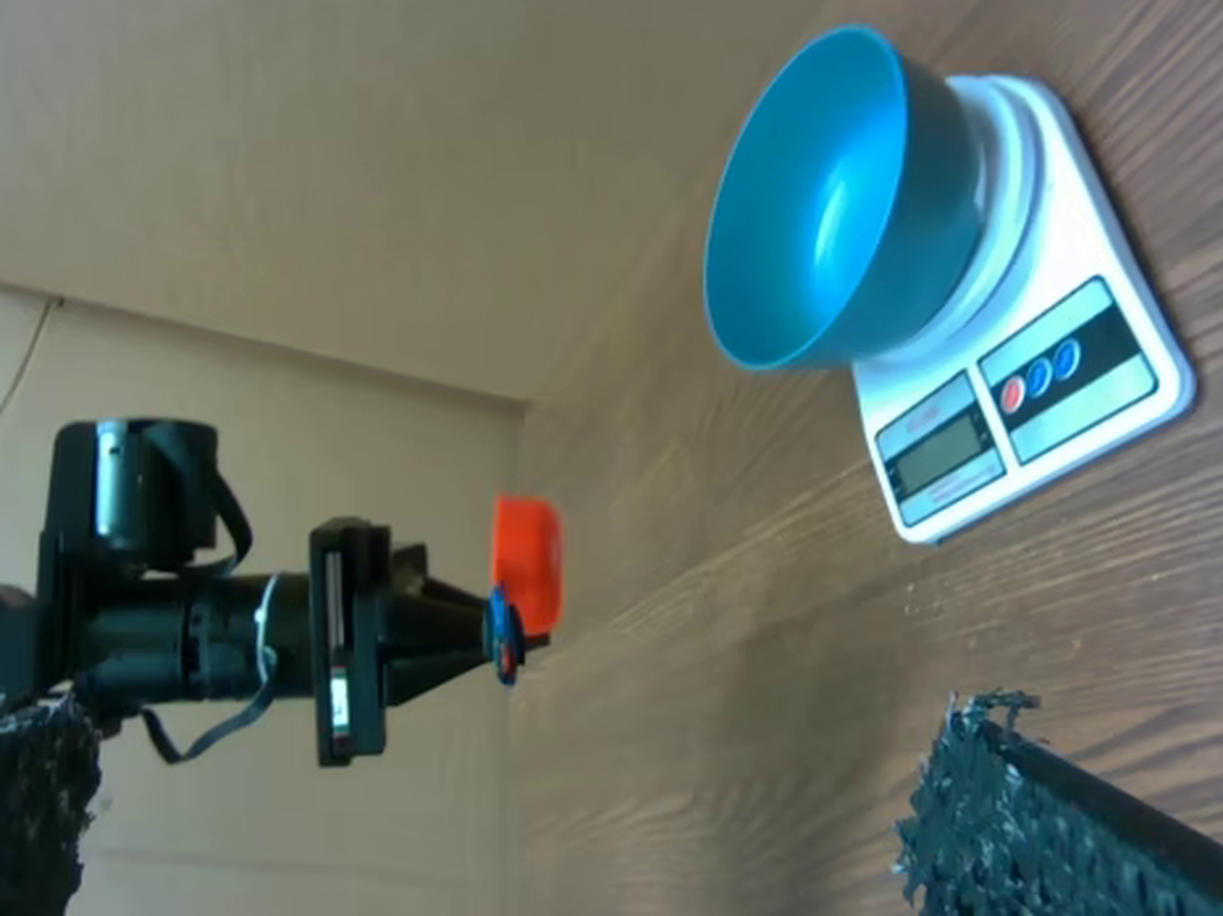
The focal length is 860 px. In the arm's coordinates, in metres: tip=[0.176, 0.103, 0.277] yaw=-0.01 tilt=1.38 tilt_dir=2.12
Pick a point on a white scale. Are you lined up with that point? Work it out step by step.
White scale: pixel (1040, 374)
Going straight down, the gripper lands: right of the picture
Gap right in the picture ≈ -0.108 m
Gap up in the picture ≈ 0.197 m
Picture right, in the arm's axes = (cos(yaw), sin(yaw)) = (cos(-0.01), sin(-0.01)) = (1.000, -0.010)
Picture up, in the arm's axes = (-sin(yaw), cos(yaw)) = (0.010, 1.000)
Move = gap right × picture right + gap up × picture up = -0.108 × (1.000, -0.010) + 0.197 × (0.010, 1.000) = (-0.106, 0.198) m
Target = tip + move = (0.176, 0.103) + (-0.106, 0.198) = (0.070, 0.301) m
Distance to move = √((-0.106)² + 0.198²) = 0.225 m
Lined up (within 0.02 m)? 0.225 ≥ 0.02, so no
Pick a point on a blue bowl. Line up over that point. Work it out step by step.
Blue bowl: pixel (843, 237)
Going straight down, the gripper lands: right of the picture
Gap right in the picture ≈ -0.171 m
Gap up in the picture ≈ 0.328 m
Picture right, in the arm's axes = (cos(yaw), sin(yaw)) = (cos(-0.01), sin(-0.01)) = (1.000, -0.010)
Picture up, in the arm's axes = (-sin(yaw), cos(yaw)) = (0.010, 1.000)
Move = gap right × picture right + gap up × picture up = -0.171 × (1.000, -0.010) + 0.328 × (0.010, 1.000) = (-0.168, 0.330) m
Target = tip + move = (0.176, 0.103) + (-0.168, 0.330) = (0.008, 0.433) m
Distance to move = √((-0.168)² + 0.330²) = 0.370 m
Already lined up (within 0.02 m)? 0.370 ≥ 0.02, so no
